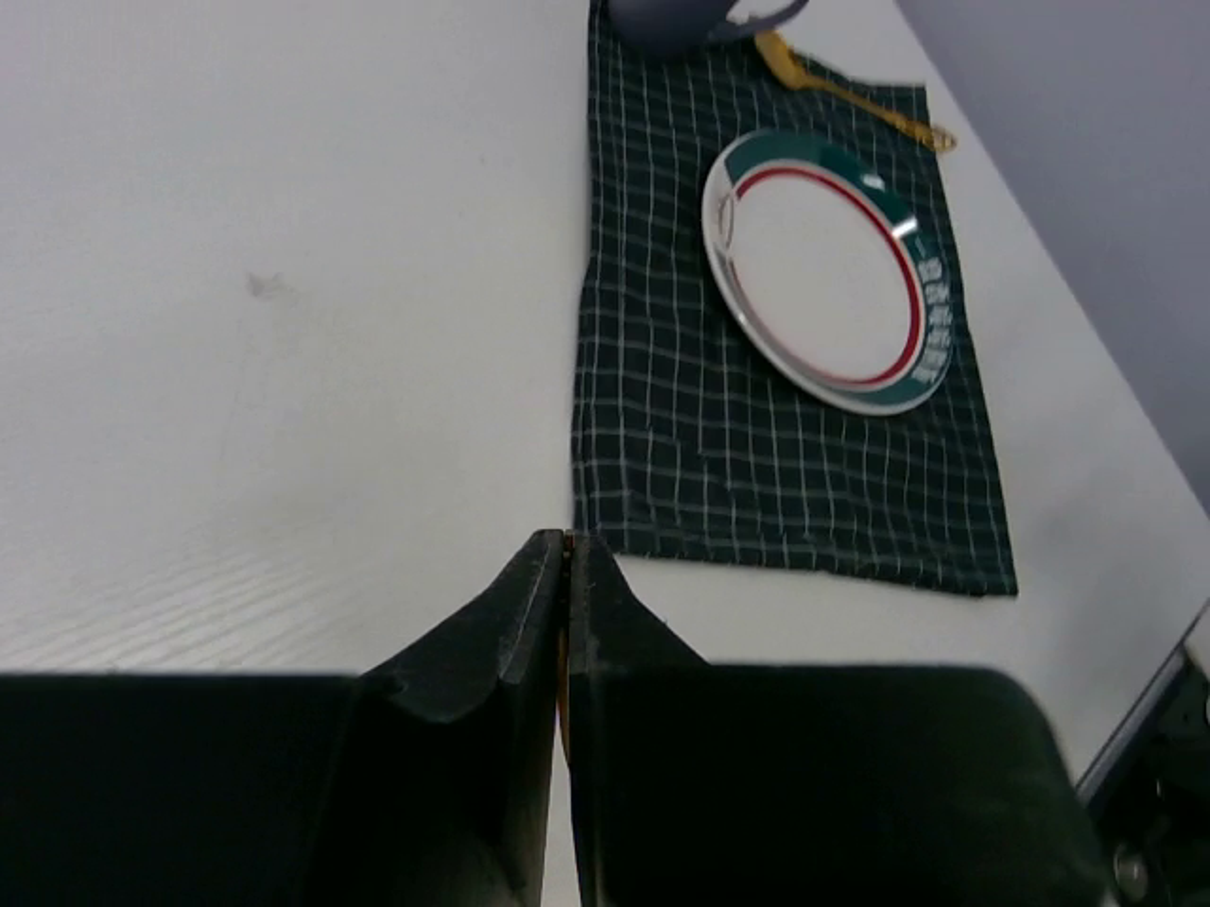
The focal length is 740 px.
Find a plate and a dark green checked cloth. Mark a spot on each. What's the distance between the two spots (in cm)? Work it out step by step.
Plate: at (829, 273), depth ≈ 47.9 cm
Dark green checked cloth: at (704, 458), depth ≈ 39.2 cm
Difference across the image ≈ 15.3 cm
Depth difference = 47.9 - 39.2 = 8.7 cm
Straight-line distance = √(difference across the image² + depth difference²) = √(15.3² + 8.7²) = 17.6 cm
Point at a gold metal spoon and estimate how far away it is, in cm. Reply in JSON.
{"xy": [791, 74], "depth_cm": 52.3}
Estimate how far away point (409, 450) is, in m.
0.326
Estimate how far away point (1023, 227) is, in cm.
62.2
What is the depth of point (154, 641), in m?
0.262
